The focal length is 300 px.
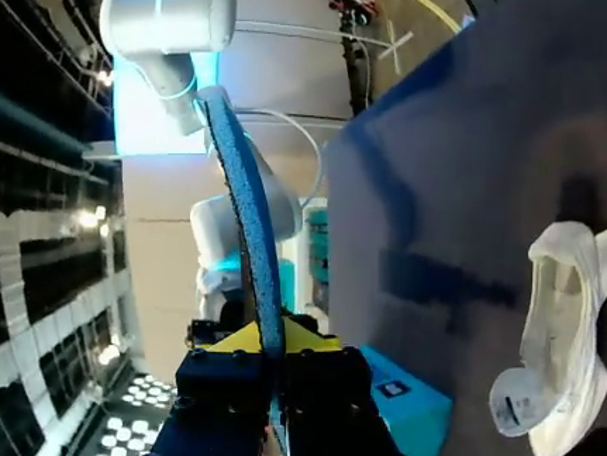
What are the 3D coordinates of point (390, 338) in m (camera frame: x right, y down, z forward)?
(0.210, 0.264, 0.657)

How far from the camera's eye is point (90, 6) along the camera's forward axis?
13.509 ft

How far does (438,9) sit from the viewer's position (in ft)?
4.102

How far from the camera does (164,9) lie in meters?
0.255

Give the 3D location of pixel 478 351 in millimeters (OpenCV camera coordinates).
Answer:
(285, 203, 395)

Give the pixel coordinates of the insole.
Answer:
[249, 227]

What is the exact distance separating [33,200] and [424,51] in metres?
6.471

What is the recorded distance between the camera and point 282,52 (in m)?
2.178

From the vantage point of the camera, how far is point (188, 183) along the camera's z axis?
1.972 metres

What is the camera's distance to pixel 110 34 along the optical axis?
25.7cm

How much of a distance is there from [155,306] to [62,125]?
5.207 meters

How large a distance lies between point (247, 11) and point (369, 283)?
242.1cm

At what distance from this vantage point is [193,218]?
0.453 m

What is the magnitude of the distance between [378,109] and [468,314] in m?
0.524

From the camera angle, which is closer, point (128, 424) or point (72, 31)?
point (72, 31)

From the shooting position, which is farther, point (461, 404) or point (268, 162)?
point (268, 162)

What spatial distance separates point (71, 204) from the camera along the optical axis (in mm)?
5332

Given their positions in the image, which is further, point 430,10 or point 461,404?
point 430,10
